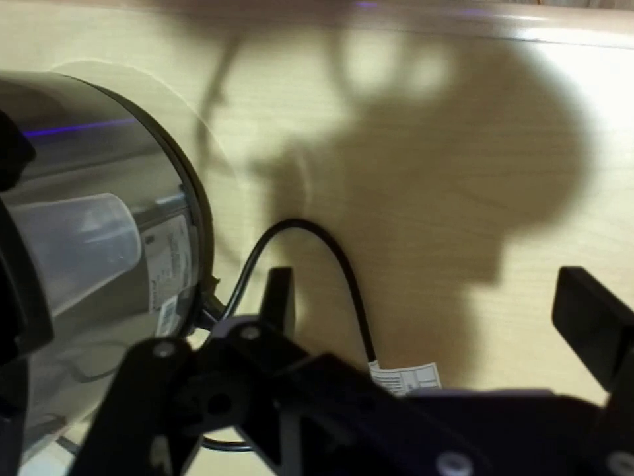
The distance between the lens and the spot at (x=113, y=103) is 14.8 inches.
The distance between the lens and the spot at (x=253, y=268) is 17.1 inches.
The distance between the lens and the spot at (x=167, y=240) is 13.8 inches.
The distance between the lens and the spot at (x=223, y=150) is 16.3 inches.
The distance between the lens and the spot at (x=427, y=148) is 14.4 inches.
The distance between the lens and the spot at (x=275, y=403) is 3.9 inches.
